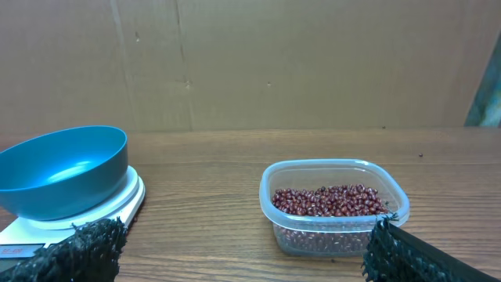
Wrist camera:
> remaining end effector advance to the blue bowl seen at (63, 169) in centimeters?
26.8 cm
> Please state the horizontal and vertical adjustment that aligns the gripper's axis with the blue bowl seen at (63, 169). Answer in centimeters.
left 29.3 cm, then down 13.7 cm
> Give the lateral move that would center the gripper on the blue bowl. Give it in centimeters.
left 29.3 cm
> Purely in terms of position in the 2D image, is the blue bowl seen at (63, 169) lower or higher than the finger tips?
higher
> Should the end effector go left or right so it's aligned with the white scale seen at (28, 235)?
left
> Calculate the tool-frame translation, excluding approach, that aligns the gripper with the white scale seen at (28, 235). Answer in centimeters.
left 27.3 cm, then down 16.6 cm
